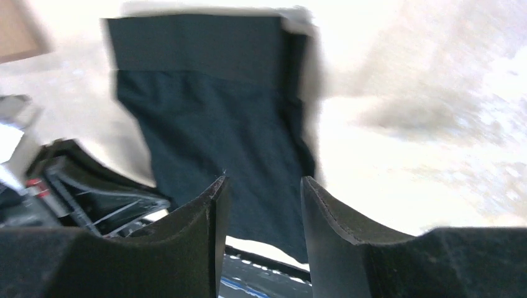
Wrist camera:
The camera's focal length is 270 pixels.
Q: lateral offset of the fabric near (x=209, y=66) from the end effector's fingertips. Answer in inches. Positive means right.
-1.6
Along the direction of approach, how far does the fabric near (x=209, y=66) lie ahead of the tips, in inches?
3.6
